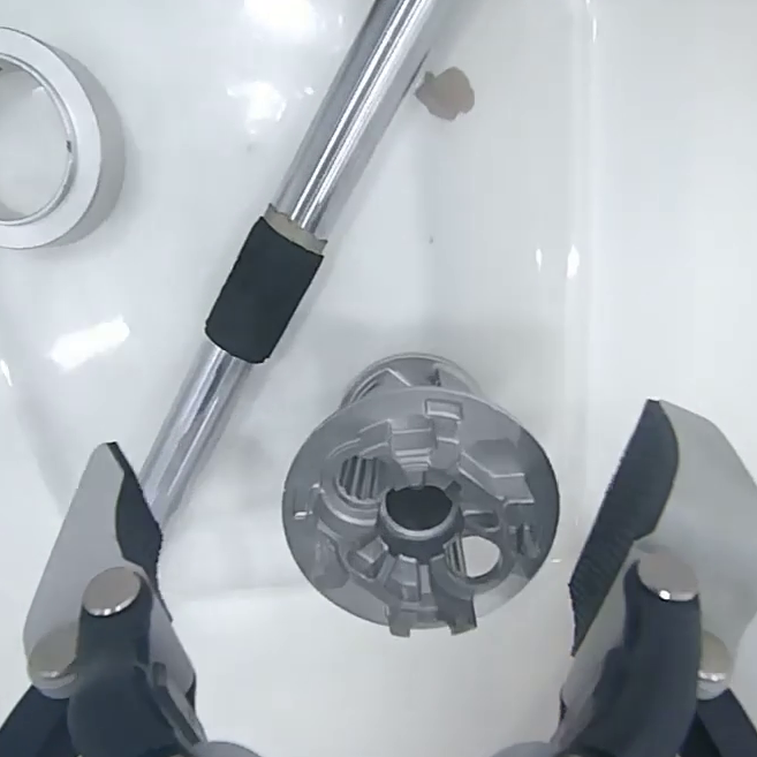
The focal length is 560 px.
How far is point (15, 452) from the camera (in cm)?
17.5
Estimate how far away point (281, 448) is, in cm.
17.5
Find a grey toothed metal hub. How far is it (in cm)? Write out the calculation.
Location: (416, 504)
Edges: (330, 598), (505, 413)
Size in the image = sqrt((505 - 330)^2 + (598 - 413)^2) = 255 px
Real size: about 5.8 cm
Depth = focal length * real size / size in the image = 560 * 5.8 / 255 = 12.7 cm
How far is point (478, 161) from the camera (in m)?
0.14
